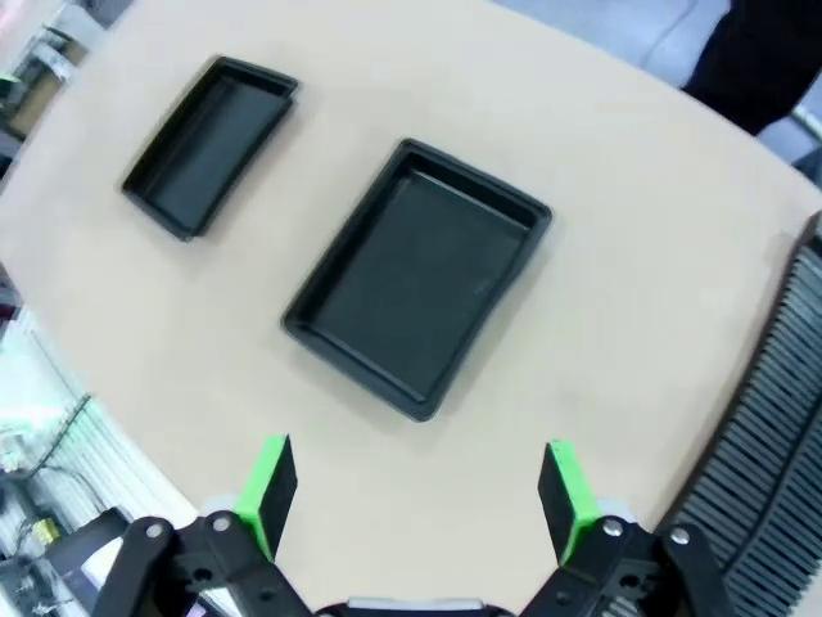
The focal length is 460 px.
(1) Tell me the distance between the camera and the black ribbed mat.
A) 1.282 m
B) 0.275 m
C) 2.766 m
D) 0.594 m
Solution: B) 0.275 m
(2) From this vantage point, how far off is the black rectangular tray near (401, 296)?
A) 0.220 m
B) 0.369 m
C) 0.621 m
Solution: B) 0.369 m
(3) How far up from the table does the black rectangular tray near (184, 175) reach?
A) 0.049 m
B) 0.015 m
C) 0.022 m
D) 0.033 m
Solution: D) 0.033 m
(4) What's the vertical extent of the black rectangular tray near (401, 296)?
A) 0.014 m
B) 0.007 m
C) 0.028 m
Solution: C) 0.028 m
